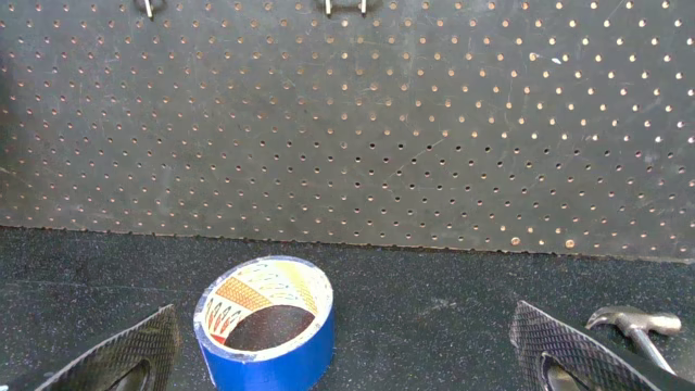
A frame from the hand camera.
If this shot were printed on clear film and looked at from the front, would the tape roll located at 264,324 appear on the right or left of the hammer located at 636,324?

Left.

When the hammer located at 636,324 is pulled away from the tape roll located at 264,324, which side of the hammer located at 636,324 goes last, right or left?

Left.

